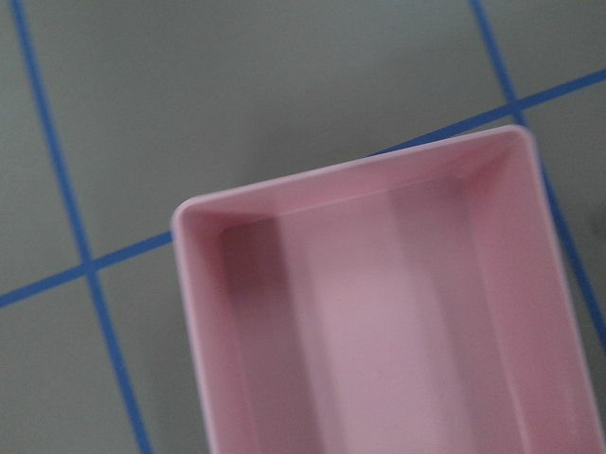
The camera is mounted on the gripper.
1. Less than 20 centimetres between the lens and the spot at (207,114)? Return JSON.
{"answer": false}
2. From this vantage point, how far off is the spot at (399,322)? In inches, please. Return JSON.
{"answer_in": 14.9}
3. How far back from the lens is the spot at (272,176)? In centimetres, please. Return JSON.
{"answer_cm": 39.2}
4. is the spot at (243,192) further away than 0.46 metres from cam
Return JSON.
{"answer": false}
